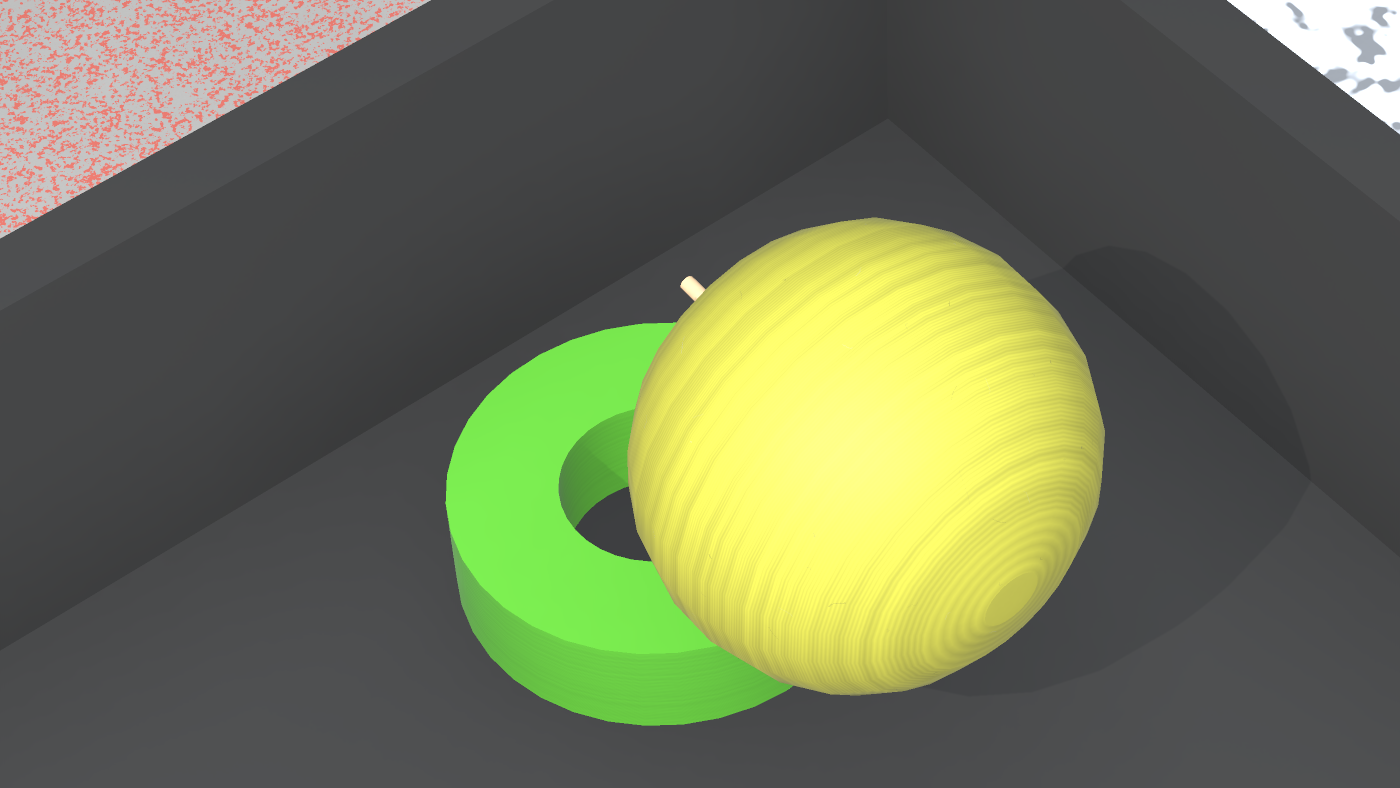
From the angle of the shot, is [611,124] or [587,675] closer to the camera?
[587,675]

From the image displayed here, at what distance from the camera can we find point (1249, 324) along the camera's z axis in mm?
628

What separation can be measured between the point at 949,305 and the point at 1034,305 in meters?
0.018

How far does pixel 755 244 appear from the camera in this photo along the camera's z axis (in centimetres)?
67.7

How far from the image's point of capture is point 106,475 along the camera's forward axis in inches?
24.29

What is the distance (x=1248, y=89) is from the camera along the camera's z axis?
1.956 ft

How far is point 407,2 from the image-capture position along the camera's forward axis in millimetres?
1644

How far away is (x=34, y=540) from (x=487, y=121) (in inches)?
3.88

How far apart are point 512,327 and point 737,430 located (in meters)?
0.123

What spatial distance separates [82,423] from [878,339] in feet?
0.449

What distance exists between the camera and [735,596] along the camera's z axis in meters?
0.553

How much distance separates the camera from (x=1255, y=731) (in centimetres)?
60.6

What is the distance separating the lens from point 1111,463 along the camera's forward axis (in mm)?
642

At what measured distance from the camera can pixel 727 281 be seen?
0.564 metres

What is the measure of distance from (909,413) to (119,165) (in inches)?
42.72

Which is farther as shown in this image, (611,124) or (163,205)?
(611,124)

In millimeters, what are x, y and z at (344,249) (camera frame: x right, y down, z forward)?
(-57, -23, 620)

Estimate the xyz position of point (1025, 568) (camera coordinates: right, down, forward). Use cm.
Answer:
(4.7, 2.5, 55.6)

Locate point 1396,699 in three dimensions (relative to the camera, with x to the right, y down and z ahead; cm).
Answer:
(11.0, 4.8, 60.9)

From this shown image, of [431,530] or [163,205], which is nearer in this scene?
[163,205]

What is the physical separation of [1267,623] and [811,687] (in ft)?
0.295
